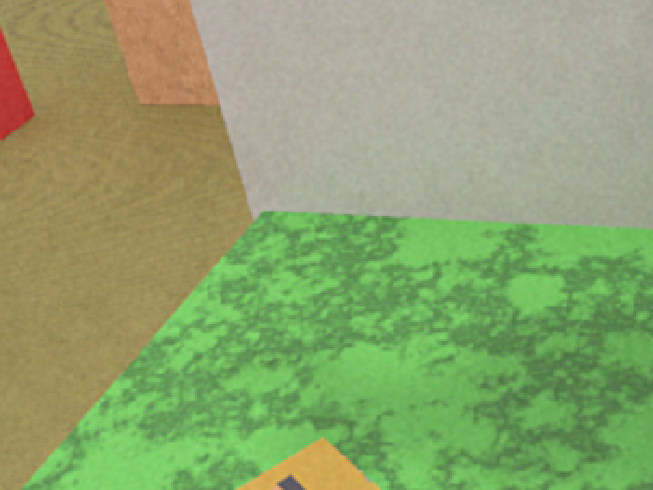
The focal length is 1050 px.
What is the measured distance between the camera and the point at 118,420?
67.1cm

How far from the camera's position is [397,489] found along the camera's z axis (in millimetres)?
564

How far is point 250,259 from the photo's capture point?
80.6 centimetres

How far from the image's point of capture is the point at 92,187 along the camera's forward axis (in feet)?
9.550

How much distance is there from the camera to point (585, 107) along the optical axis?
69.8cm

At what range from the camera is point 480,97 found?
72.7 cm

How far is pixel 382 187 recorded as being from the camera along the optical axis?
806 mm
